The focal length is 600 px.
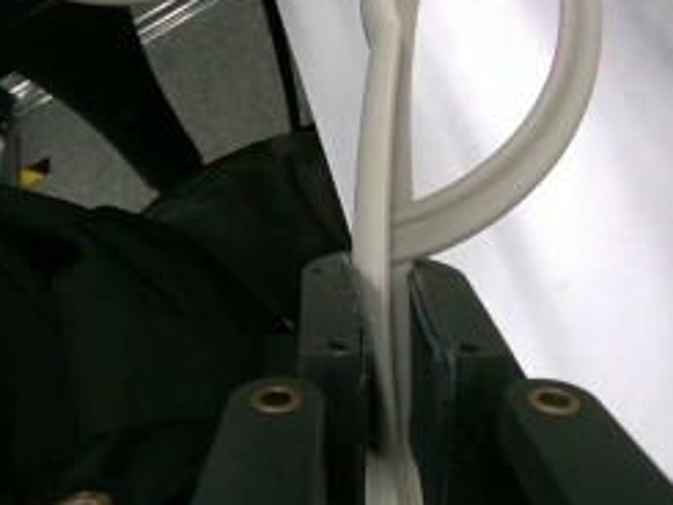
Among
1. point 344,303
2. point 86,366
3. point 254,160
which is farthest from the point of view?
point 254,160

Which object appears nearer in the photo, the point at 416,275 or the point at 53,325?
the point at 416,275

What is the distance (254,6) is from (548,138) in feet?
4.497

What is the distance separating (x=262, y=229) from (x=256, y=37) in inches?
40.65

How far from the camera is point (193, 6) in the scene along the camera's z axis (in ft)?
4.655

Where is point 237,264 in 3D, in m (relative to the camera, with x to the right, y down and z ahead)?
(-0.065, 0.008, 0.392)

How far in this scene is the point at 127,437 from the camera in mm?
241

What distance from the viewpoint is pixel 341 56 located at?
0.303 m

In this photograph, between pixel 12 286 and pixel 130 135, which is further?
pixel 130 135

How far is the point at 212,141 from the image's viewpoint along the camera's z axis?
4.088ft

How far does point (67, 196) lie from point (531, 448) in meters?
1.449

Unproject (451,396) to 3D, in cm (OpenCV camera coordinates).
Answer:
(1.4, 1.8, 7.5)

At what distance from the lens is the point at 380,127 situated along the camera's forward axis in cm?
11.2

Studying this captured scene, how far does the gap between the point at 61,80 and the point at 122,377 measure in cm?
29.8

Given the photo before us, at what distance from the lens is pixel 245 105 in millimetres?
1250

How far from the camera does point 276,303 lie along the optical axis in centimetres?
37.3

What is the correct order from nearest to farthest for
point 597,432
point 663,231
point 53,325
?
point 597,432 < point 663,231 < point 53,325

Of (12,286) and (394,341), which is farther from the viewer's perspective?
(12,286)

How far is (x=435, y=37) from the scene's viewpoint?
0.287 m

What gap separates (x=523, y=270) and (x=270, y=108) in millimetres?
1059

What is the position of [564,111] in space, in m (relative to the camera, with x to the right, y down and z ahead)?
(0.042, -0.026, 0.111)

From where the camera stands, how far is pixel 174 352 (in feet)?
0.899

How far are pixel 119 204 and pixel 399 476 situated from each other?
1287 millimetres
